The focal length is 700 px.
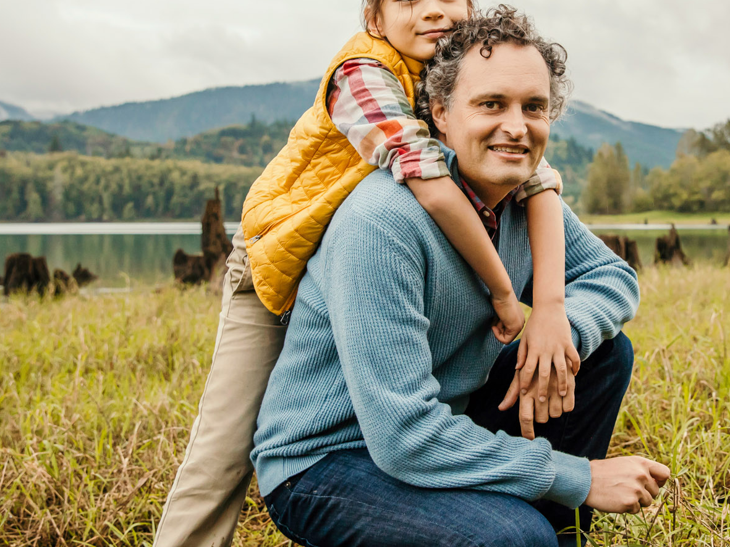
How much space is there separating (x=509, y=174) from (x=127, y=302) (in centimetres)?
541

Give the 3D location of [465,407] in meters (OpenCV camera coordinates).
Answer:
(0.29, 0.37, 1.96)

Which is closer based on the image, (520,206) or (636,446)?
(520,206)

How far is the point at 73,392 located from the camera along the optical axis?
3.46 m

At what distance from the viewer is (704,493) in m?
2.06

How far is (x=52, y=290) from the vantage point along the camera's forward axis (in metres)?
8.23

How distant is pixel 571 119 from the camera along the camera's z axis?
233cm

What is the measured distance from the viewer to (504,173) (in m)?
1.68

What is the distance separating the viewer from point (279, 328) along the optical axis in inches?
84.7

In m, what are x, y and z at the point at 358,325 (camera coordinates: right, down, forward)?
(-0.01, 0.11, 1.58)

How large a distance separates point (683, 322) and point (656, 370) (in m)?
1.37

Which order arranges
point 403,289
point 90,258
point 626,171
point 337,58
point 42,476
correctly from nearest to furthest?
point 403,289 → point 337,58 → point 42,476 → point 90,258 → point 626,171

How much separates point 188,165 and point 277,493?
81.2 meters

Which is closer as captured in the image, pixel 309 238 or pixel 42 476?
pixel 309 238

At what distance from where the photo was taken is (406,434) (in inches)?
61.0

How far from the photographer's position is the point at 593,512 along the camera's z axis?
2.05 meters

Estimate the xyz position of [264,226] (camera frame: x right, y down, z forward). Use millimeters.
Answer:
(-272, -136, 2004)

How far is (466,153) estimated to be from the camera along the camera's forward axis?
1.72 m

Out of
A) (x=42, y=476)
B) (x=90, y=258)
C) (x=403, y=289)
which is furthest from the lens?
(x=90, y=258)

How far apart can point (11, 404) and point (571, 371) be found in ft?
9.05

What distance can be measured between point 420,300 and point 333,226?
0.93 feet

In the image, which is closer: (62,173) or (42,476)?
(42,476)

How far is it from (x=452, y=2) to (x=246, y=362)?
4.06ft
